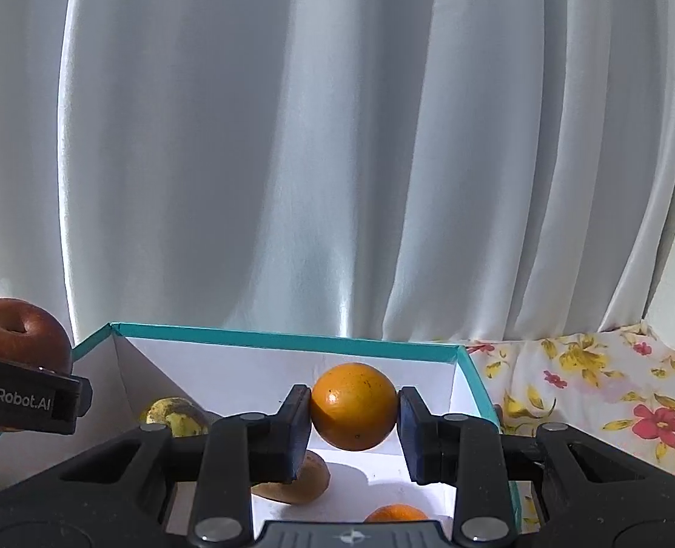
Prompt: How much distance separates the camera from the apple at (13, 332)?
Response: The apple at (13, 332) sits about 16.1cm away.

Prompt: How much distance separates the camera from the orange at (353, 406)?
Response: The orange at (353, 406) sits about 12.0cm away.

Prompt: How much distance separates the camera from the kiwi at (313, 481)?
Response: The kiwi at (313, 481) sits about 28.6cm away.

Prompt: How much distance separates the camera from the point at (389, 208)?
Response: The point at (389, 208) sits about 43.9cm away.

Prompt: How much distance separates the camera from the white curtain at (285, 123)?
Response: The white curtain at (285, 123) sits about 39.9cm away.

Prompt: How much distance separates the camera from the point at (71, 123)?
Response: The point at (71, 123) sits about 33.5cm away.

